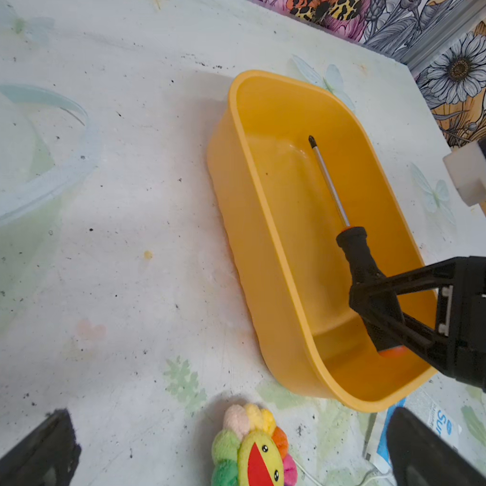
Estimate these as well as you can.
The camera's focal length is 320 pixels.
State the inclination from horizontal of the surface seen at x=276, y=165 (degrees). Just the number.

1

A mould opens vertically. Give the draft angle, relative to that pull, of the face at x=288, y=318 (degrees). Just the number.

7

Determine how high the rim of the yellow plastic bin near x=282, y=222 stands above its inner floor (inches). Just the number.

2.5

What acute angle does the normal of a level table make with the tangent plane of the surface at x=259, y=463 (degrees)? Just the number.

75

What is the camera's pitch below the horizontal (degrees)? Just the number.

49

